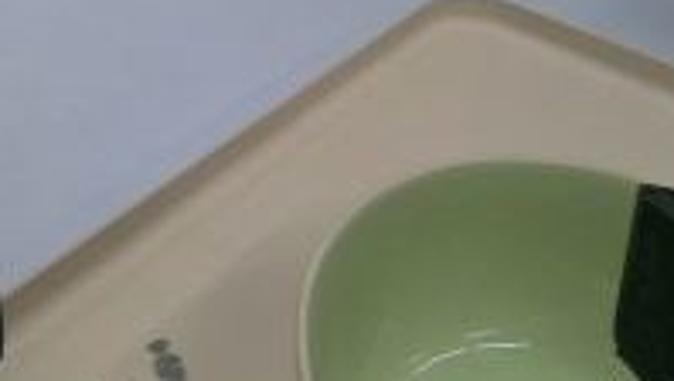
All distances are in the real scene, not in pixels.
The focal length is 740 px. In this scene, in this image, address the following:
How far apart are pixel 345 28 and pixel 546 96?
0.320 feet

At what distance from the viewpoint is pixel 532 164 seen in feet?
0.640

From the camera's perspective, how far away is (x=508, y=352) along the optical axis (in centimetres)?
21.9

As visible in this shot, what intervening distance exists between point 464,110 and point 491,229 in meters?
0.130

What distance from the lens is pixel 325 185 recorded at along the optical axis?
27.6 cm

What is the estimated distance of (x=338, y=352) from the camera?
0.180 m

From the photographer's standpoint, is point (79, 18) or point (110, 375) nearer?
point (110, 375)

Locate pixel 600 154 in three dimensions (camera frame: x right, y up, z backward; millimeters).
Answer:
(104, 14, -313)

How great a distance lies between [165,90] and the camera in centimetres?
31.0

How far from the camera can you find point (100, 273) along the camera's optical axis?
22.8 cm

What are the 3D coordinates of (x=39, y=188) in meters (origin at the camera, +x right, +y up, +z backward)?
(-0.108, 0.001, -0.256)

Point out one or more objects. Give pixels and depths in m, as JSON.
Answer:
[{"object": "bowl", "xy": [495, 348], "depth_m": 0.219}]

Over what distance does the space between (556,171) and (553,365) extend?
0.192 feet

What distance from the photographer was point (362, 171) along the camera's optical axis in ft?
0.933

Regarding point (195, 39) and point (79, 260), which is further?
point (195, 39)

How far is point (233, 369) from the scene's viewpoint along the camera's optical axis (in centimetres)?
21.3

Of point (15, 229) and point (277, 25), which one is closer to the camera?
point (15, 229)

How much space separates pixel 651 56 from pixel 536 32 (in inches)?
2.01
